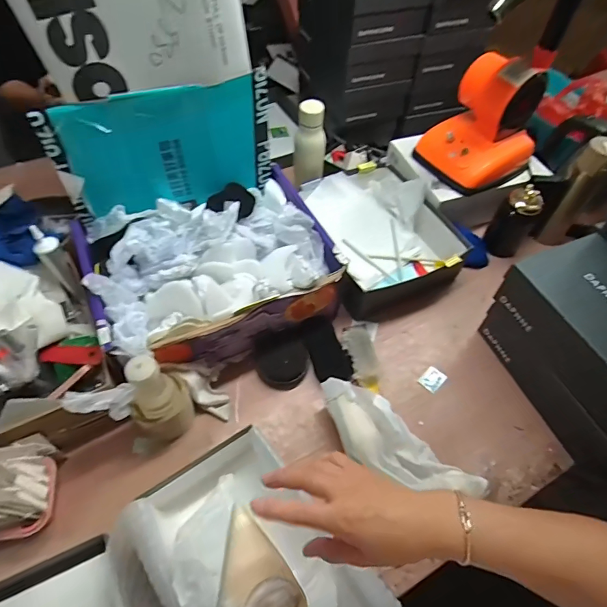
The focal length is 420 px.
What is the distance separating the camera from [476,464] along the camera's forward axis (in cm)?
66.6

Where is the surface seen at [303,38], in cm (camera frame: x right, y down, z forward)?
(0.1, -65.5, 104.6)

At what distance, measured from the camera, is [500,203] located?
0.861 metres

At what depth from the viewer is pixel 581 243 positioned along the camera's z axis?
0.652 m

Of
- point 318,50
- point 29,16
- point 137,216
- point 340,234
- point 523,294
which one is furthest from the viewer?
point 318,50

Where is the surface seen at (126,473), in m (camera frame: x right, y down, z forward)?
(-0.273, 0.261, 0.650)

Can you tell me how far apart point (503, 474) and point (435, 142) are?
2.143 ft

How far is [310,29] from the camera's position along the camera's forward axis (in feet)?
3.309

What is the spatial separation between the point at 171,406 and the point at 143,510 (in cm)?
14.2

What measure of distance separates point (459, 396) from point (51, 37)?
31.43 inches

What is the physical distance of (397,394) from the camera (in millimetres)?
731

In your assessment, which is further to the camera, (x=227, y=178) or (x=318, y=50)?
(x=318, y=50)

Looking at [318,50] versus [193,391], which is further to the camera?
[318,50]

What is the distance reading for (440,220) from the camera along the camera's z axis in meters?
0.855

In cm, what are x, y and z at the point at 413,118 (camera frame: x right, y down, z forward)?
(27.4, -46.2, 105.6)

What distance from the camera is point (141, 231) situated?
0.706 meters

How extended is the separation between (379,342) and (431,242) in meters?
0.248

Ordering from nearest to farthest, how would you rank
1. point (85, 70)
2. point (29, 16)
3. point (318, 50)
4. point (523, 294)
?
1. point (29, 16)
2. point (85, 70)
3. point (523, 294)
4. point (318, 50)

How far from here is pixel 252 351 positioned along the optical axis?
763 millimetres

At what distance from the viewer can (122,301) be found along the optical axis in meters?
0.657

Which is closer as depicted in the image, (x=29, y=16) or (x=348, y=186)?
(x=29, y=16)

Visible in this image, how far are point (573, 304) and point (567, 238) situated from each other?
266 mm

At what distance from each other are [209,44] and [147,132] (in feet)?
0.538
